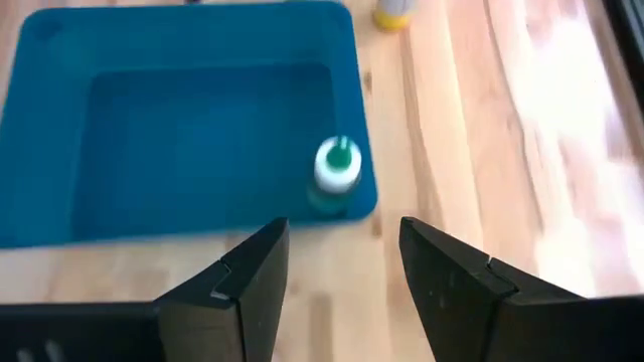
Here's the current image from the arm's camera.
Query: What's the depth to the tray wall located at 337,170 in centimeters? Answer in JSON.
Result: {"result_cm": 18.9}
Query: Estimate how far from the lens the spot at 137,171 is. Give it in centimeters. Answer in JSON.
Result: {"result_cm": 28.3}
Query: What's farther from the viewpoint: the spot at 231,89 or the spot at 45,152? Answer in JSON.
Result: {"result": "spot at 231,89"}
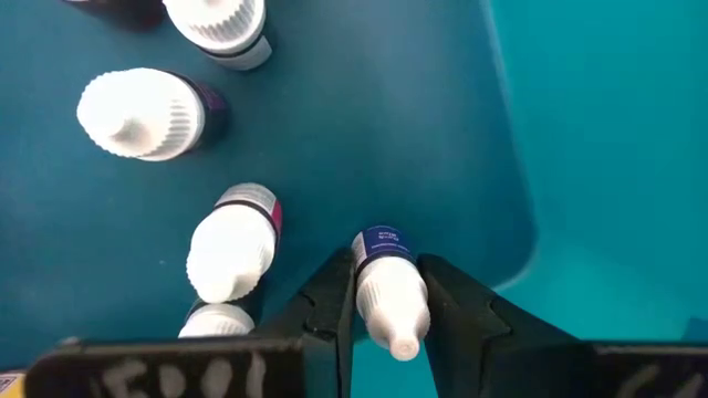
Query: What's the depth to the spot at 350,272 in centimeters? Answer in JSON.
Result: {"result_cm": 8.6}
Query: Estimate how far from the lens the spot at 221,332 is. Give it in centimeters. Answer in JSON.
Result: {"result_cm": 8.0}
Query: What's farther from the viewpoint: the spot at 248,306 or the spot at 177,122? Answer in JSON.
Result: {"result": "spot at 248,306"}
